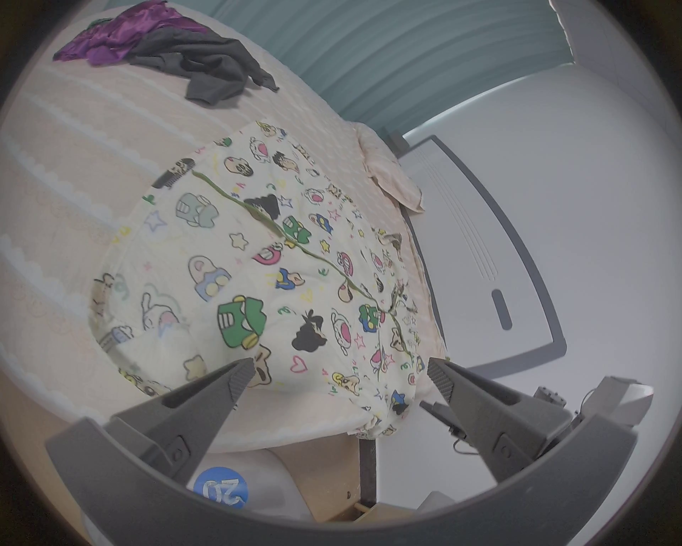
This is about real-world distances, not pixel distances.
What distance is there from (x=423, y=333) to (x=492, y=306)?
0.986 ft

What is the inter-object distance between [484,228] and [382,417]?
816mm

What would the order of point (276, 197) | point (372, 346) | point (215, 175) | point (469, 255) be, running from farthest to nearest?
1. point (469, 255)
2. point (372, 346)
3. point (276, 197)
4. point (215, 175)

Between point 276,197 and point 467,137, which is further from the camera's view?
point 467,137

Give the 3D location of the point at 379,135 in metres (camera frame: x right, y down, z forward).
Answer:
(0.346, -1.227, 1.395)

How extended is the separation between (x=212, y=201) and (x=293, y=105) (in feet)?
1.786

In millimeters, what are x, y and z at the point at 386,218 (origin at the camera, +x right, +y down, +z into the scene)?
(178, -214, 689)

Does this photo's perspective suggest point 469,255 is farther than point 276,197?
Yes

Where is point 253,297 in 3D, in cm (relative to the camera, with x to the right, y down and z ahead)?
(-8.8, 2.4, 17.3)

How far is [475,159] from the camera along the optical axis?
0.799 meters

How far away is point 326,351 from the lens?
0.220 metres

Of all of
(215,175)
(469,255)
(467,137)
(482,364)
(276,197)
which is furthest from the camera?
(467,137)

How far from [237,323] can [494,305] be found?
0.778 m

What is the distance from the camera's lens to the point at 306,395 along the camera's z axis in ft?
0.584

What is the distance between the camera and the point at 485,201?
69.1 centimetres

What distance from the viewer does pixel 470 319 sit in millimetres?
597

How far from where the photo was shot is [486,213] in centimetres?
67.3

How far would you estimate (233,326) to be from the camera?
148 millimetres

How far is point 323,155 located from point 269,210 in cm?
34.1

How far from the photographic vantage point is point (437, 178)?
919 millimetres

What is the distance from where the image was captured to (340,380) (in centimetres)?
22.3

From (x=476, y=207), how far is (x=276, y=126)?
0.873m
